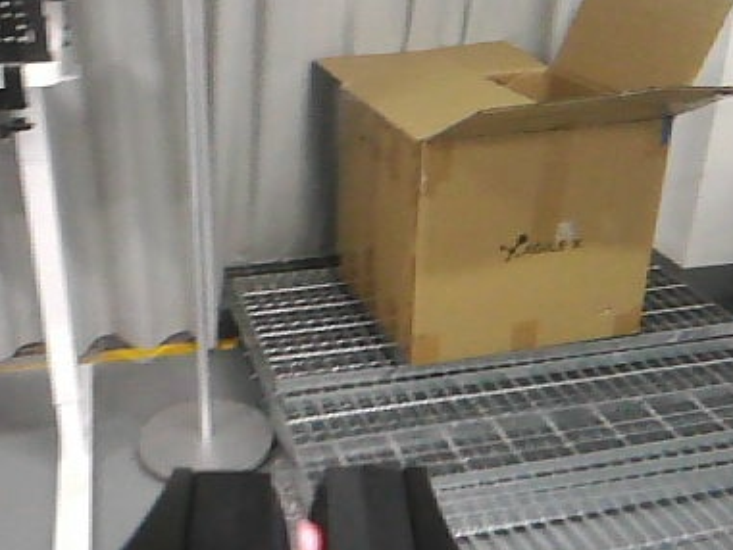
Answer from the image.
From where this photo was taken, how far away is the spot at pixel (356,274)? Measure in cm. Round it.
206 cm
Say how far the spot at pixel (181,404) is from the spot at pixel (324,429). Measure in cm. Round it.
42 cm
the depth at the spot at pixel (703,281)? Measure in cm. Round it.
253 cm
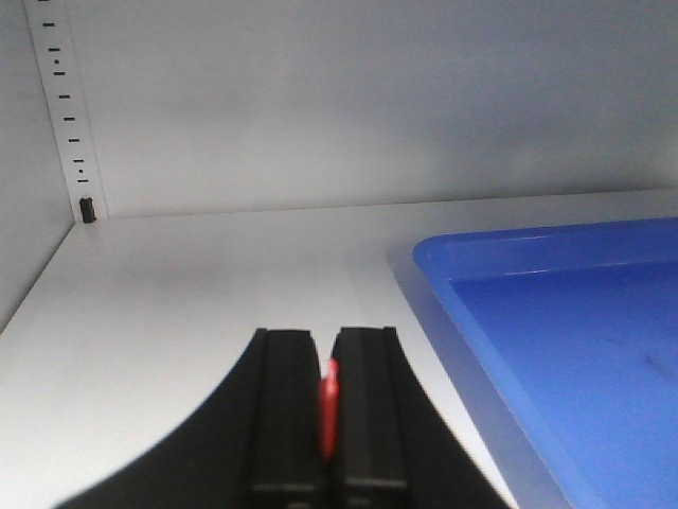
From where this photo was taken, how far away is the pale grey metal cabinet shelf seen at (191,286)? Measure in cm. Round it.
41 cm
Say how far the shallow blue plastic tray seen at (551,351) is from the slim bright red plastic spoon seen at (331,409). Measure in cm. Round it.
29 cm
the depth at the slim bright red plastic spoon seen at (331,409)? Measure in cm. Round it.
9 cm
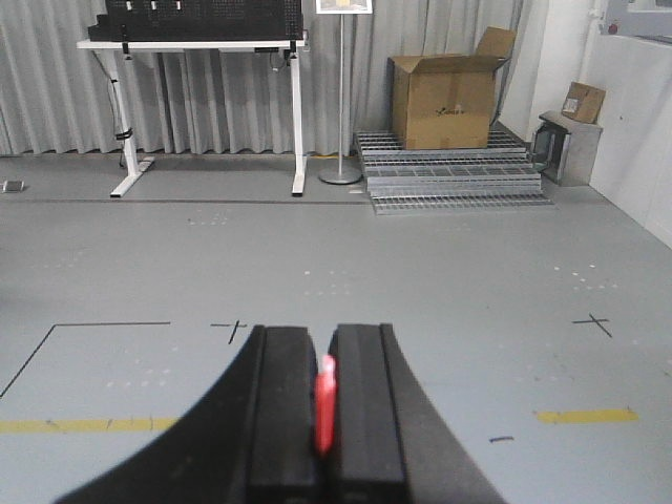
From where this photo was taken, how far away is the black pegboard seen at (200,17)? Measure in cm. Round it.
257 cm
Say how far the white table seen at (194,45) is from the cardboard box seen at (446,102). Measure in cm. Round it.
136 cm
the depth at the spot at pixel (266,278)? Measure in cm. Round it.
212 cm
